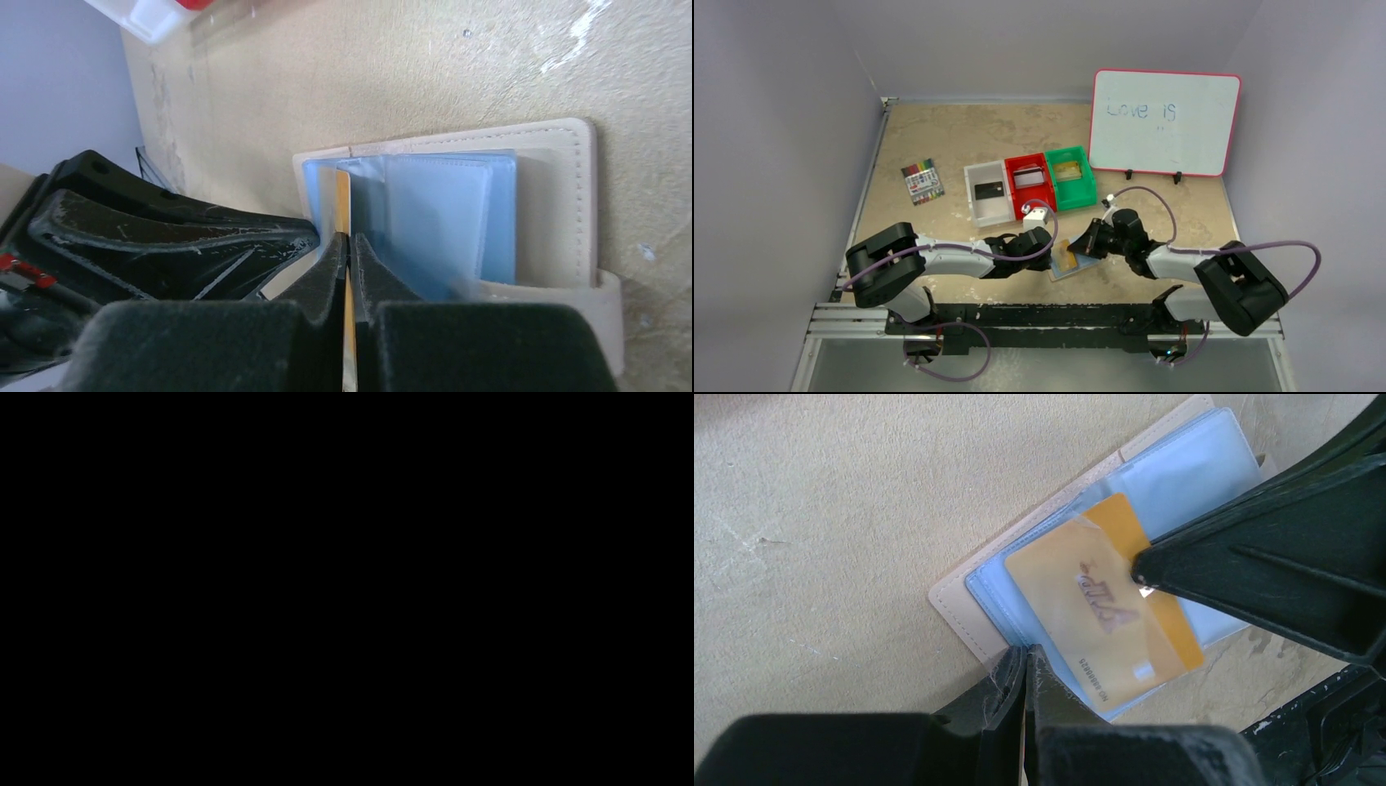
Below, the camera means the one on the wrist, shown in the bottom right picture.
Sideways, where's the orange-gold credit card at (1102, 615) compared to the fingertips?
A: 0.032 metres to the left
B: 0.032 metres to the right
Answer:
B: 0.032 metres to the right
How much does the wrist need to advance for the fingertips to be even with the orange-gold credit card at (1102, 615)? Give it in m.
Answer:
0.011 metres.
